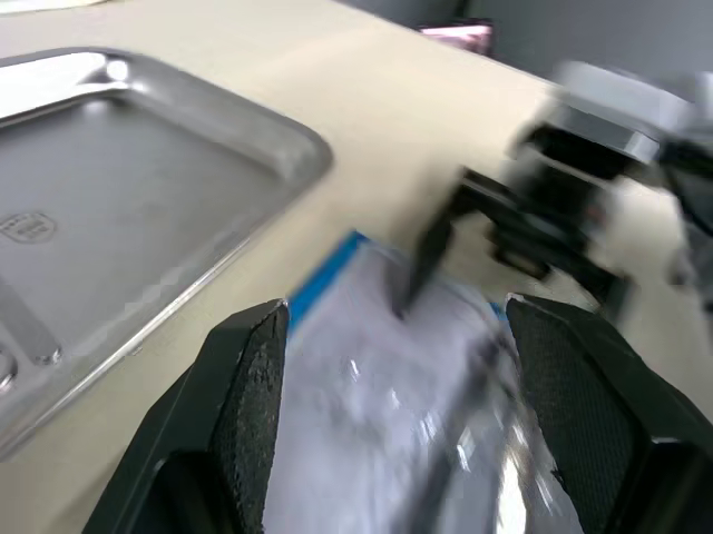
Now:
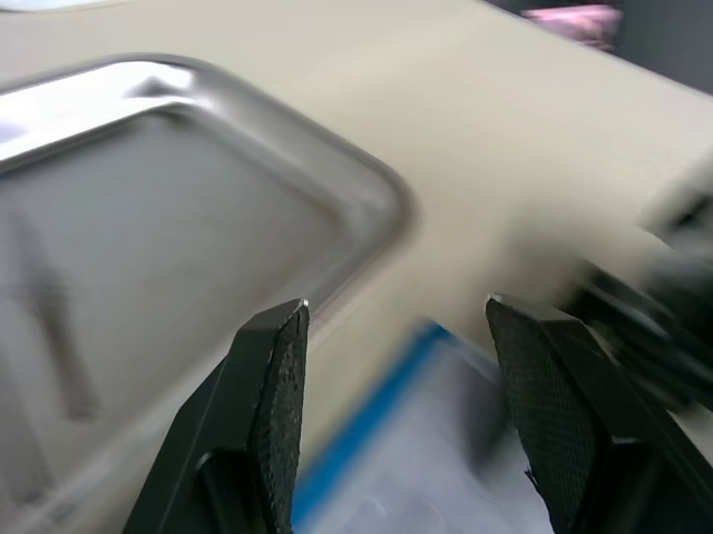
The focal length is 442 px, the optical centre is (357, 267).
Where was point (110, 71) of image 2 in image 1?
[50, 57]
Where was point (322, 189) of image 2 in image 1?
[254, 149]
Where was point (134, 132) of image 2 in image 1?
[76, 111]
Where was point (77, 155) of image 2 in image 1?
[25, 127]
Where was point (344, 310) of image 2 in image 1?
[283, 227]
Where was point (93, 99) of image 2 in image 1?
[35, 81]
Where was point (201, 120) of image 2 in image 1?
[138, 101]
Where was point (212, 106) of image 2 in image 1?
[148, 90]
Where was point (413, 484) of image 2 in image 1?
[350, 328]
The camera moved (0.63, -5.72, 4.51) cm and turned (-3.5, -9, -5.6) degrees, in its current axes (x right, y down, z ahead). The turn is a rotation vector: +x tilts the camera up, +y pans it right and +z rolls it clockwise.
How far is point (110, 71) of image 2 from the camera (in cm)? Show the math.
In image 1: (50, 57)
Lens distortion: small
With the camera's turn undone = (50, 57) rotated by (3.5, 9, 5.6) degrees = (157, 18)
Disparity in y = 18 - 71 = -53 px
Pixels from centre = 18 - 267 = -249 px
Depth = (focal length · move down - pixels from centre · move ahead) / disparity = (442 · (-5.72) - (-249) · 4.51) / (-53) = (-2528.24 - (-1122.99)) / (-53) = -1405.25 / (-53) = 26.5 cm
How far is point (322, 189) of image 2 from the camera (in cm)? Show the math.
In image 1: (254, 149)
Lens distortion: small
With the camera's turn undone = (254, 149) rotated by (3.5, 9, 5.6) degrees = (337, 116)
Disparity in y = 116 - 189 = -73 px
Pixels from centre = 116 - 267 = -151 px
Depth = (focal length · move down - pixels from centre · move ahead) / disparity = (442 · (-5.72) - (-151) · 4.51) / (-73) = (-2528.24 - (-681.01)) / (-73) = -1847.23 / (-73) = 25.3 cm
